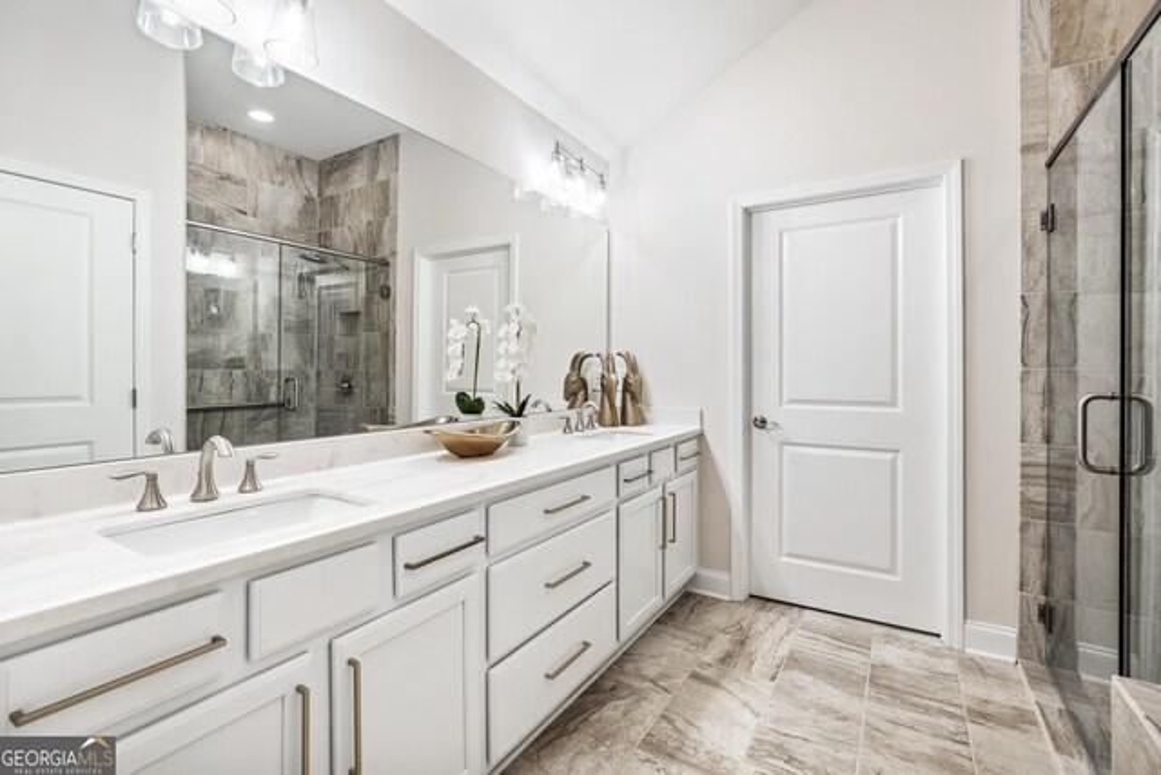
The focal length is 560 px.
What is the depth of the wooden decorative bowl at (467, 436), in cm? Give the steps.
Edges: (427, 431), (518, 423)
Physical span ≈ 31.0 cm
Span in pixels = sqrt((518 - 427)^2 + (431 - 423)^2) = 91 px
Distance = focal length * physical span / span in pixels = 560 * 31.0 / 91 = 190.8 cm
